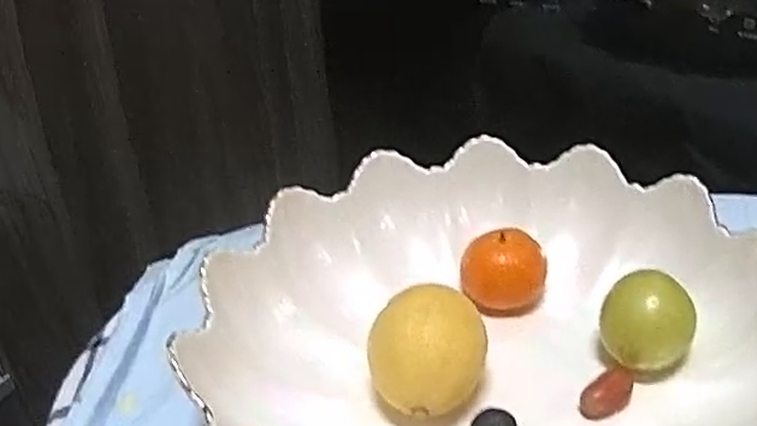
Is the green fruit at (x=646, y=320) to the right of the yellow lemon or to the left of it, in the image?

Right.

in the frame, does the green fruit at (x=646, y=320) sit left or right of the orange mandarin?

Right.

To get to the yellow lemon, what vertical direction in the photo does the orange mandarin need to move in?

Down.

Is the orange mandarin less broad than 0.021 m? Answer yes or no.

No.

